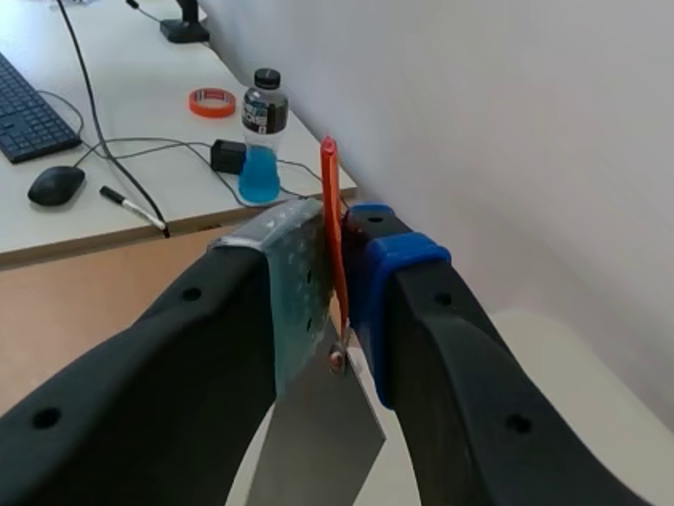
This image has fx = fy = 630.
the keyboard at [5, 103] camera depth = 1.146 m
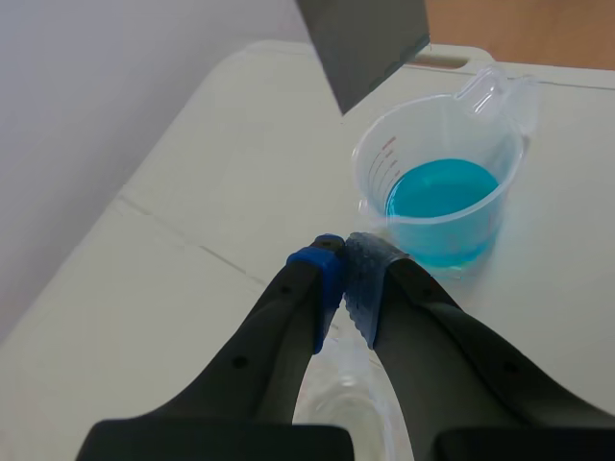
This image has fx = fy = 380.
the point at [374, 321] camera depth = 0.111 m
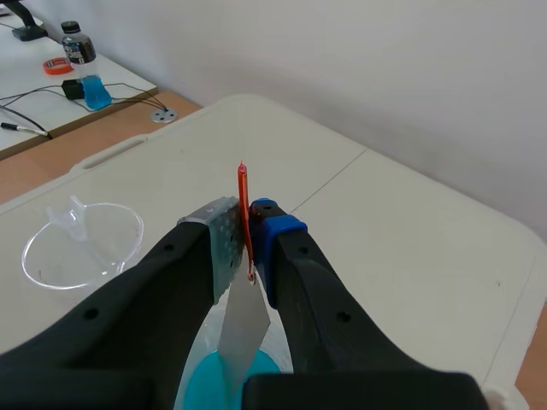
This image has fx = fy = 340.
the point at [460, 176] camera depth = 0.588 m
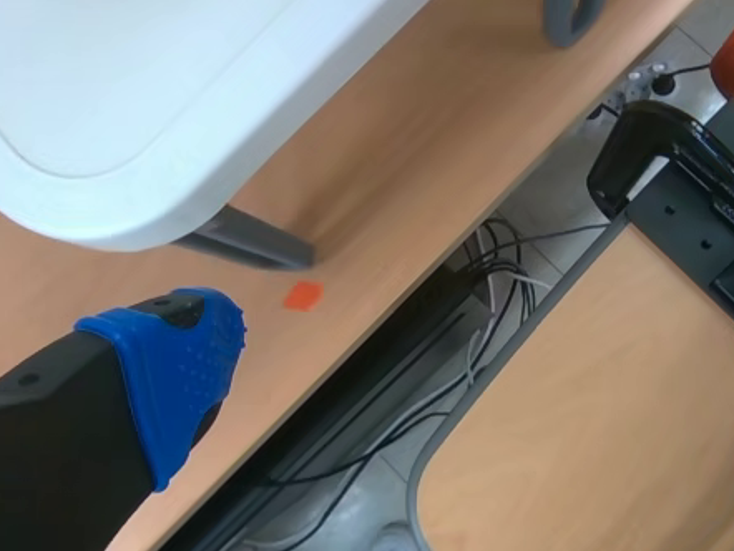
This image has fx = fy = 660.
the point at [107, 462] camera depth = 0.088 m
